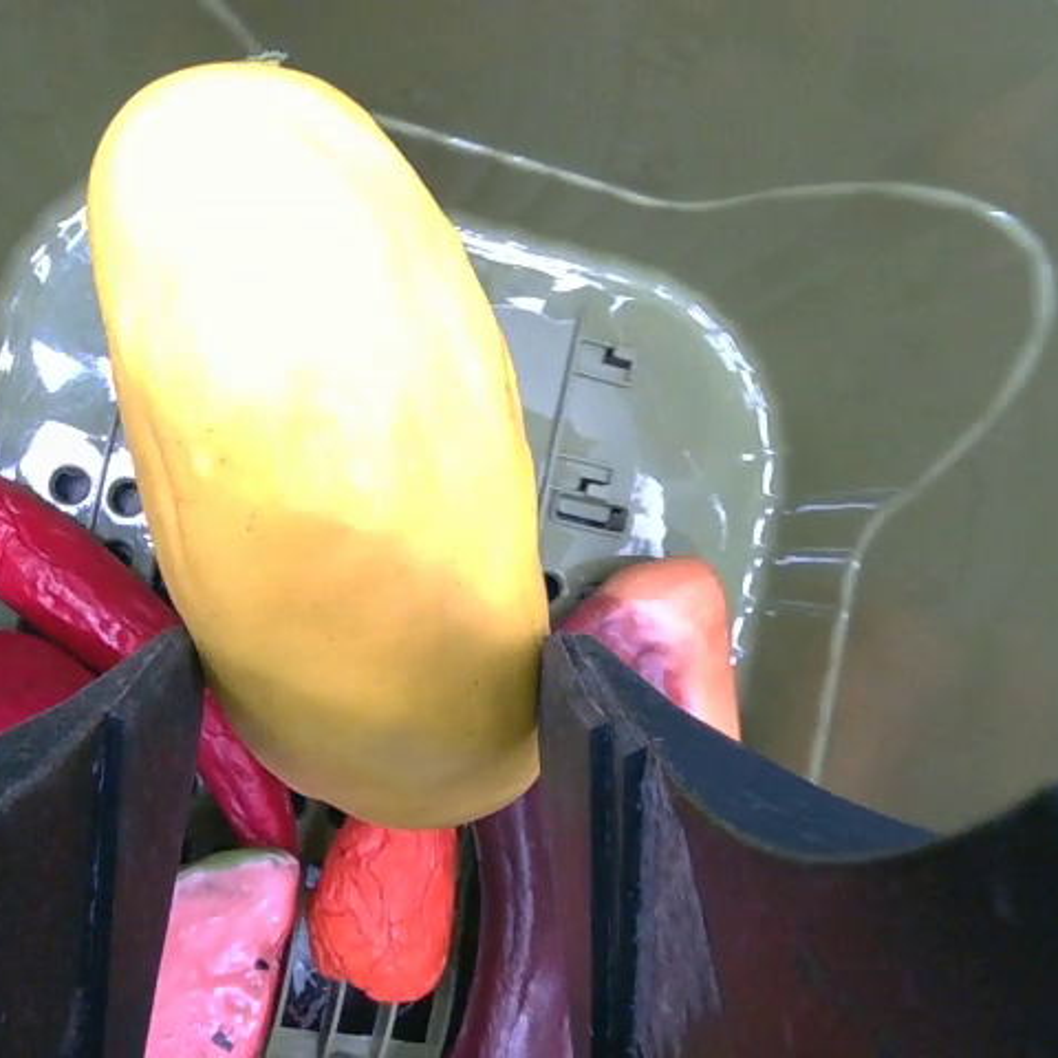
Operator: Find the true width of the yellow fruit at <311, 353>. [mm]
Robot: 53
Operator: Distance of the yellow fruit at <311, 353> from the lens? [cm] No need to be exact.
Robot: 12
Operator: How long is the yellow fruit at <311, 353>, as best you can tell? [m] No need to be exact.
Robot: 0.11
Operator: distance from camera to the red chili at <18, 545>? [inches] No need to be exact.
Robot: 9
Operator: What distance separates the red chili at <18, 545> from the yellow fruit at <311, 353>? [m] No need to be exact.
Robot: 0.14
